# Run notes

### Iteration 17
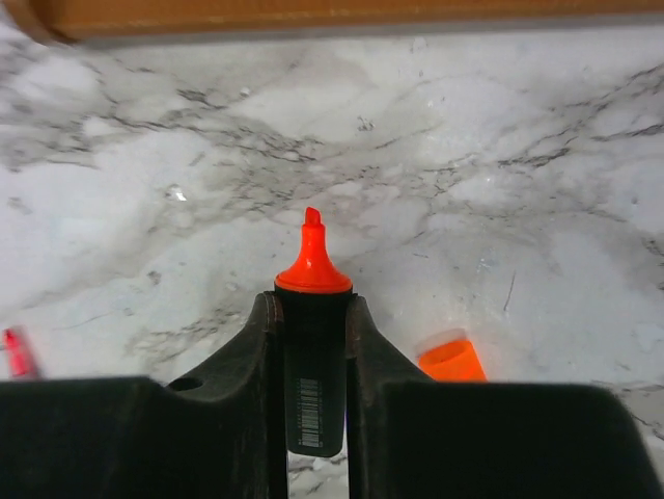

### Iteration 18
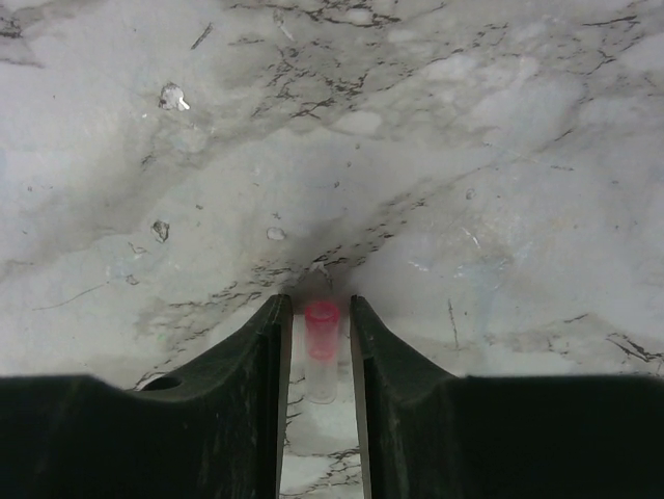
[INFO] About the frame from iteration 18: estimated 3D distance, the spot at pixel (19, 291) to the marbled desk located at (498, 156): 185 mm
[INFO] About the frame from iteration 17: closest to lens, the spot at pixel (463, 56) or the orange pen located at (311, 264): the orange pen located at (311, 264)
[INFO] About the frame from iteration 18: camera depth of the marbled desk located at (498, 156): 127 mm
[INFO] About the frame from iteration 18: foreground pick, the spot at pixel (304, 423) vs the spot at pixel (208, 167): the spot at pixel (208, 167)
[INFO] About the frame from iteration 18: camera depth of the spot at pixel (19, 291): 159 mm
